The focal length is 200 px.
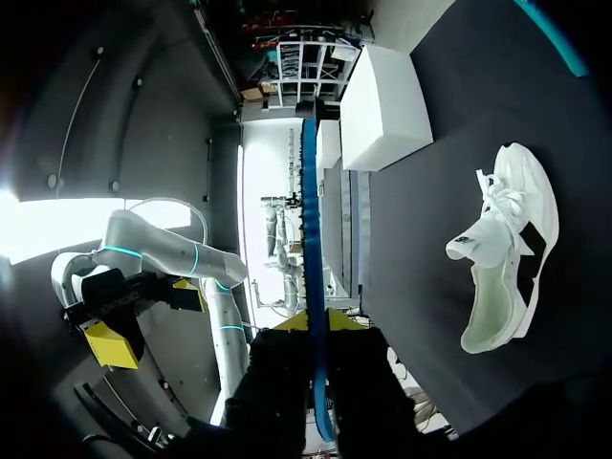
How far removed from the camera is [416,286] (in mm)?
514

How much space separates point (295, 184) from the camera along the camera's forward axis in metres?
3.988

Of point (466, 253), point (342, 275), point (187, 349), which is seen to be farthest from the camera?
point (187, 349)

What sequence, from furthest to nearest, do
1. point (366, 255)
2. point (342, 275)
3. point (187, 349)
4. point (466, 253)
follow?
1. point (187, 349)
2. point (342, 275)
3. point (366, 255)
4. point (466, 253)

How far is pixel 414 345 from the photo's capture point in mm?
492

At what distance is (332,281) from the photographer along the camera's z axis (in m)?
2.745

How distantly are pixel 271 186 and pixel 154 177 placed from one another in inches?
106.53

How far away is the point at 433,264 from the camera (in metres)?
0.437

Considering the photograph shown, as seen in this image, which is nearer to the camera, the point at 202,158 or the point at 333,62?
the point at 333,62

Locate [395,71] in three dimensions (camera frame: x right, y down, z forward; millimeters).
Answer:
(191, -418, 357)

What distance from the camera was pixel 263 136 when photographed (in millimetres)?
4363

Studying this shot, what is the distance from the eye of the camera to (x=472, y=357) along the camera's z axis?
0.258 metres

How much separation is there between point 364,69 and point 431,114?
0.703ft

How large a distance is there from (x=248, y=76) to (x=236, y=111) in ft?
6.191

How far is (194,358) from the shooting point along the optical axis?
2809 mm

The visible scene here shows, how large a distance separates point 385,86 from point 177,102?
4.071m

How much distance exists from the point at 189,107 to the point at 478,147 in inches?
183.84

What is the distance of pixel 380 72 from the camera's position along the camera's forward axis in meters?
0.351

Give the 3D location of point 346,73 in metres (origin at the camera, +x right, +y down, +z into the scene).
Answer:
(0.507, -3.138, 2.928)

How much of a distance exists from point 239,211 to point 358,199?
4027 millimetres

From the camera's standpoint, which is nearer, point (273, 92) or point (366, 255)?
point (366, 255)

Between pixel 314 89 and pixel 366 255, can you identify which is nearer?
pixel 366 255

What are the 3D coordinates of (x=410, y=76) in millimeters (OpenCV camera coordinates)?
(237, -416, 364)
